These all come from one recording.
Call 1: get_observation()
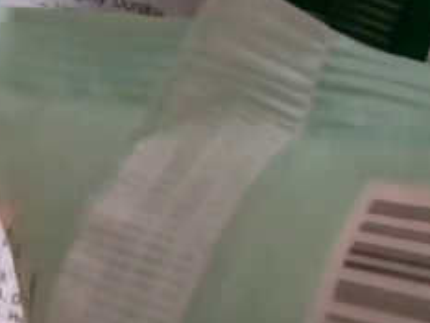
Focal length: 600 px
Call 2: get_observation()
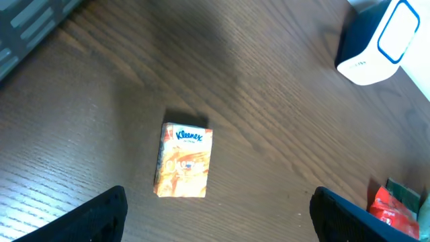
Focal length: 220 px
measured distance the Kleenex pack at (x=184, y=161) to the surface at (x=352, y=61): 32.9 cm
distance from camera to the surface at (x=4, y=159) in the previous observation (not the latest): 9.5 cm
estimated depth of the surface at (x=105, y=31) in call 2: 22.1 cm
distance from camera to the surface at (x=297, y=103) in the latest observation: 34.4 cm
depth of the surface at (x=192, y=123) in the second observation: 26.2 cm
